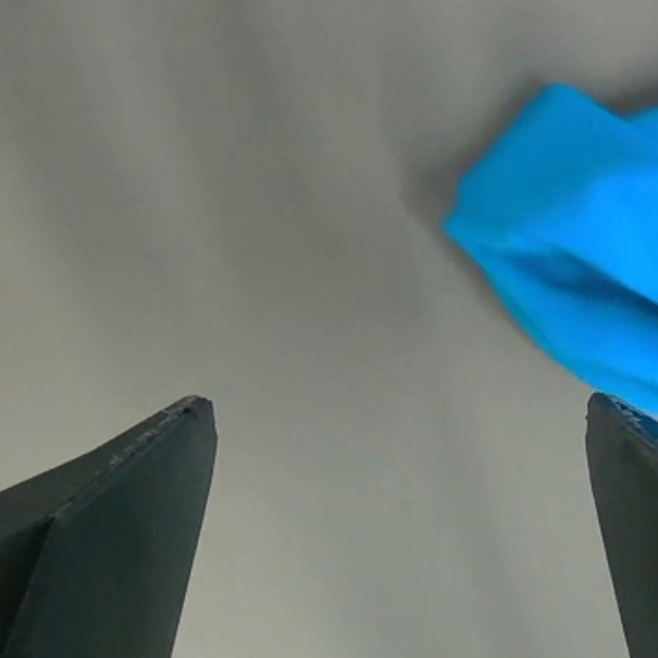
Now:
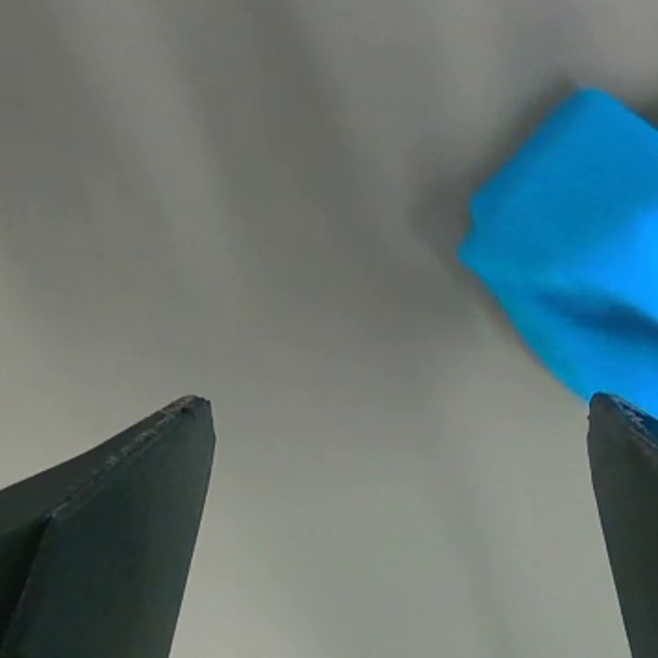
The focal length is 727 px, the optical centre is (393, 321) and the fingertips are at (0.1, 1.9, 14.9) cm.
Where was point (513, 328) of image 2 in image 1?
[497, 299]
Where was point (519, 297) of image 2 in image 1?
[500, 266]
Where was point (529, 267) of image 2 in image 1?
[506, 236]
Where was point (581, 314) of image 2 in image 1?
[555, 280]
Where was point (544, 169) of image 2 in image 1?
[518, 152]
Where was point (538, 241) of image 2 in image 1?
[513, 213]
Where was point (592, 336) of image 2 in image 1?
[563, 298]
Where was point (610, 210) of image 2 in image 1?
[577, 183]
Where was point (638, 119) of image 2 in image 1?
[598, 107]
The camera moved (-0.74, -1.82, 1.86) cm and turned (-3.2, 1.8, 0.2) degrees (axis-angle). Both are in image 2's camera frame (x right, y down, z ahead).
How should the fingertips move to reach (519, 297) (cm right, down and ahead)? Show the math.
Match in image 1: (500, 266)
Lens distortion: small
Without the rotation = (500, 266) rotated by (3.2, -1.8, -0.2) degrees = (477, 225)
Disparity in y = 225 - 297 = -72 px
Pixels from centre = 225 - 321 = -96 px
Depth = (focal length * move down - pixels from centre * move ahead) / disparity = (727 * (-1.82) - (-96) * 1.86) / (-72) = (-1323.14 - (-178.56)) / (-72) = -1144.58 / (-72) = 15.9 cm
Right of the camera = (x - centre x) * depth / focal length = (519 - 393) * 15.9 / 727 = 2.8 cm
Down from the camera = (y - centre y) * depth / focal length = (297 - 321) * 15.9 / 727 = -0.5 cm
Offset = (right, down, depth) - fingertips = (2.8, -0.5, 15.9) - (0.1, 1.9, 14.9) = (2.7, -2.4, 1.0) cm
Is that point where the fingertips would close? no
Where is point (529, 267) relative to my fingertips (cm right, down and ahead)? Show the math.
Match in image 1: (506, 236)
Lens distortion: small
Without the rotation = (506, 236) rotated by (3.2, -1.8, -0.2) degrees = (483, 195)
Disparity in y = 195 - 267 = -72 px
Pixels from centre = 195 - 321 = -126 px
Depth = (focal length * move down - pixels from centre * move ahead) / disparity = (727 * (-1.82) - (-126) * 1.86) / (-72) = (-1323.14 - (-234.36)) / (-72) = -1088.78 / (-72) = 15.1 cm
Right of the camera = (x - centre x) * depth / focal length = (529 - 393) * 15.1 / 727 = 2.8 cm
Down from the camera = (y - centre y) * depth / focal length = (267 - 321) * 15.1 / 727 = -1.1 cm
Offset = (right, down, depth) - fingertips = (2.8, -1.1, 15.1) - (0.1, 1.9, 14.9) = (2.7, -3.0, 0.2) cm
Is that point where the fingertips would close? no
